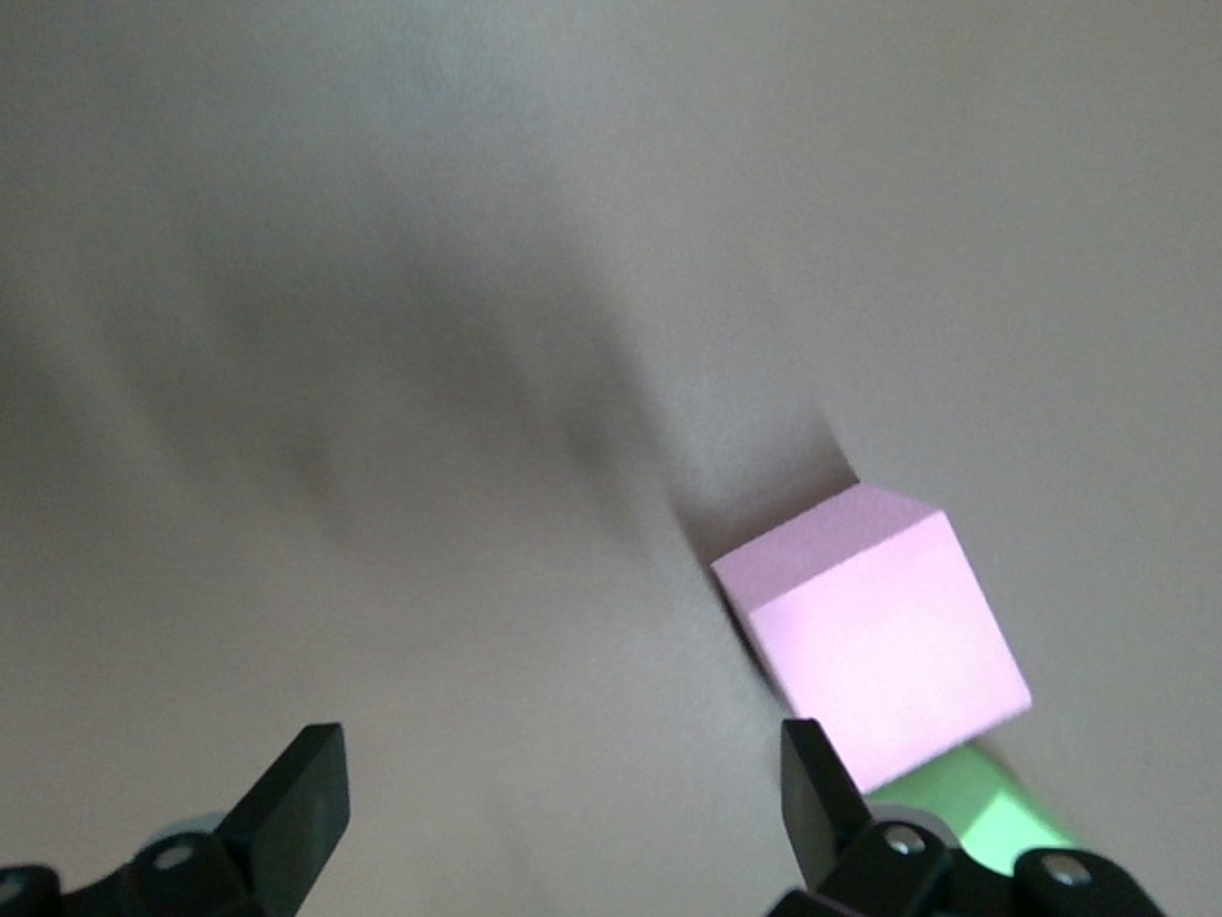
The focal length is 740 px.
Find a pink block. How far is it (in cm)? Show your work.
Position in the image: (877, 629)
Endpoints: (773, 685), (976, 578)
Span in the image = √((976 - 773)² + (685 - 578)²) = 229 px
Real span ≈ 6.1 cm
Depth = focal length · real span / span in the image = 740 · 6.1 / 229 = 19.7 cm
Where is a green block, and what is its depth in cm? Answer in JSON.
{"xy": [1003, 810], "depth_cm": 20.3}
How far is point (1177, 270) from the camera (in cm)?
25.4
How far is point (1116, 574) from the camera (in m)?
0.262
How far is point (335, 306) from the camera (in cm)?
24.5
